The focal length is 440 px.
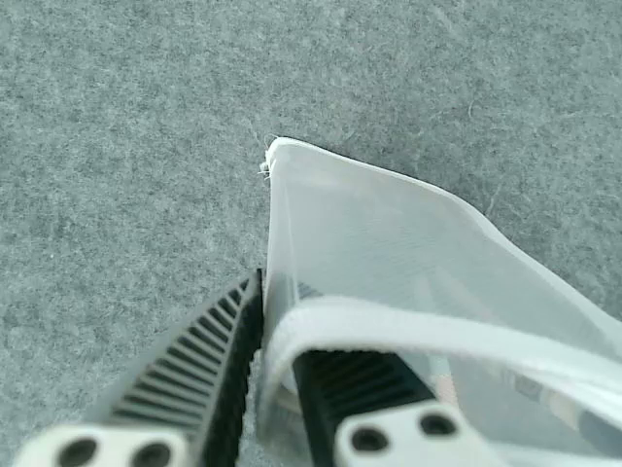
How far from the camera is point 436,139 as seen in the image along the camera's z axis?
0.323m

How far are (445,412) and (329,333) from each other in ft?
0.105

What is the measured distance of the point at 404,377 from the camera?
88mm

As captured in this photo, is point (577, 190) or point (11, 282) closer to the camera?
point (11, 282)

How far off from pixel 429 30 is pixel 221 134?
0.181 metres

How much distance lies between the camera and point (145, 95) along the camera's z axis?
0.979 ft

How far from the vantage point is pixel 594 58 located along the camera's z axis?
1.178 feet

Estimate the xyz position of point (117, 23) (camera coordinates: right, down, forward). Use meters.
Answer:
(-0.135, -0.147, 0.305)

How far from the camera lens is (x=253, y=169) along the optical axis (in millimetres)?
299

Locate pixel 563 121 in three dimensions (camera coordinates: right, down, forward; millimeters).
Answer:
(195, -89, 342)

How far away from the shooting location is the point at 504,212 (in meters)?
0.319

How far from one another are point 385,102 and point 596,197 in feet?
0.574

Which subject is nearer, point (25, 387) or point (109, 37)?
point (25, 387)

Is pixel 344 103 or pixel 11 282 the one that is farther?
pixel 344 103

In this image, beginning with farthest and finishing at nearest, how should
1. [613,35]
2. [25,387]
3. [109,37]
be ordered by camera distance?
[613,35]
[109,37]
[25,387]

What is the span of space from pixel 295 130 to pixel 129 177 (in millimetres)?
115

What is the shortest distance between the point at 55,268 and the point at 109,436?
0.766ft

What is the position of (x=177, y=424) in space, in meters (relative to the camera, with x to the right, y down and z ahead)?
(-0.024, 0.034, 0.078)

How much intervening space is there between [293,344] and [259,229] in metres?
0.197

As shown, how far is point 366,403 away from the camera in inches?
3.31

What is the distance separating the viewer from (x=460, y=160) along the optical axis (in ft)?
1.057

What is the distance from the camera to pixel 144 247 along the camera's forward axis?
27.9cm

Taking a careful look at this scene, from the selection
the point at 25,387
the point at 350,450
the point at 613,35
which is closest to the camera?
the point at 350,450
